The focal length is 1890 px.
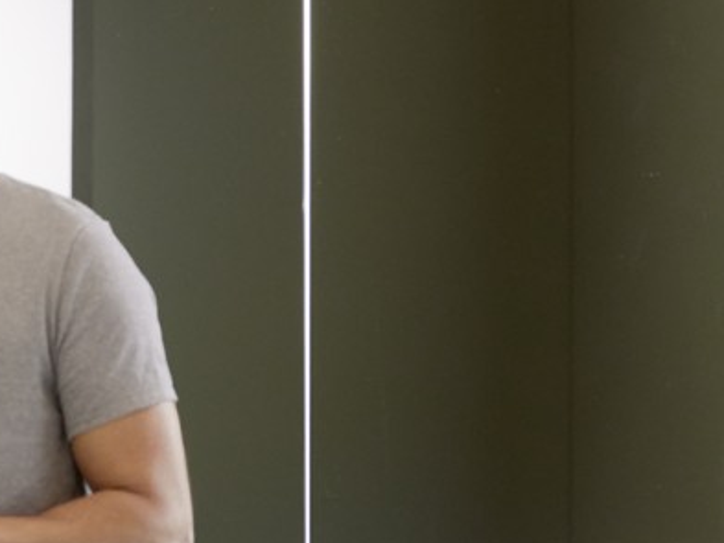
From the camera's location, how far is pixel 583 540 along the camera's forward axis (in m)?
1.34

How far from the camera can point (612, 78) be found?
1.34 meters

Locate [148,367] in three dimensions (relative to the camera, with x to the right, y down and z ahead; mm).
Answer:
(-139, 62, 1241)

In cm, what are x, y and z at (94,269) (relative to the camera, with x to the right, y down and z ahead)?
(-17, 0, 123)

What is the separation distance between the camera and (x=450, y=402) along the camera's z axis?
1.30 metres

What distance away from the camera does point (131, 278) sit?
1.24m

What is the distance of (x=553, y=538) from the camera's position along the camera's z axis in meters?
1.33

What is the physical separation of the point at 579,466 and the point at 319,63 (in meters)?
0.34

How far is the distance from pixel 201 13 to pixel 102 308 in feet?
0.66

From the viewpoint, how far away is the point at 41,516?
3.98 feet

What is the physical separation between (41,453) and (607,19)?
1.62 ft

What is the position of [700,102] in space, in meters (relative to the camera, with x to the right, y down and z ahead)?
(0.25, -0.12, 1.37)

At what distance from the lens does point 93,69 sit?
122 centimetres

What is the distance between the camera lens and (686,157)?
4.49ft

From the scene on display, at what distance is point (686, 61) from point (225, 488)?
453 millimetres

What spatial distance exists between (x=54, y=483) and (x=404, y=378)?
0.24 meters

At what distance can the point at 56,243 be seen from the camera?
1226 millimetres

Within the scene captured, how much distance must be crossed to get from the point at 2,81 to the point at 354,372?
299 mm
